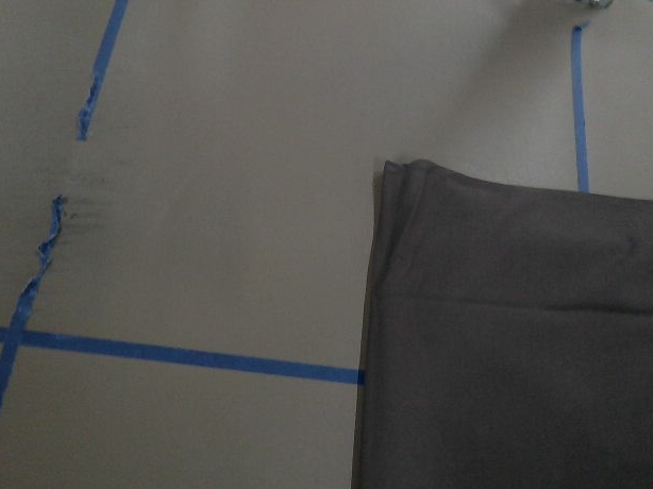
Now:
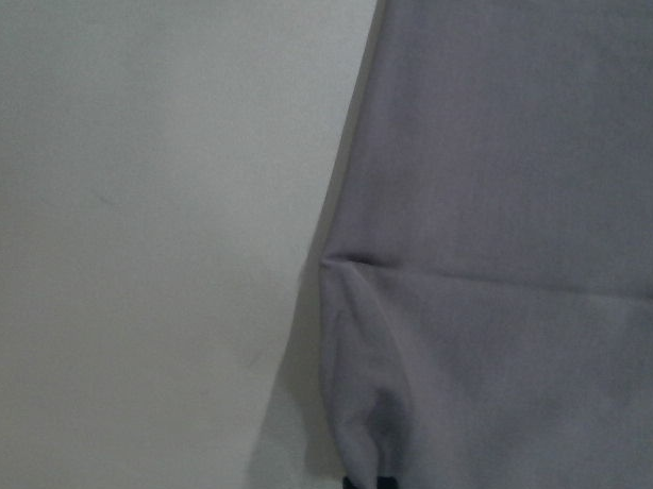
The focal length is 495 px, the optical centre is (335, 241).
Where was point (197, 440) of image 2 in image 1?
out of view
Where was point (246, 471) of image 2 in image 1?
out of view
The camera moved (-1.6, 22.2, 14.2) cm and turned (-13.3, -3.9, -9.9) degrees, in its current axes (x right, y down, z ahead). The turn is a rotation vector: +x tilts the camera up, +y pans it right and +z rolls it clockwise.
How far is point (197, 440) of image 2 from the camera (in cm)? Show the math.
Same point in image 1: out of view, so can't triangulate
Depth ≈ 18.0 cm
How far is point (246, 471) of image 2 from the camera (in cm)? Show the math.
Same point in image 1: out of view, so can't triangulate
Depth ≈ 18.1 cm
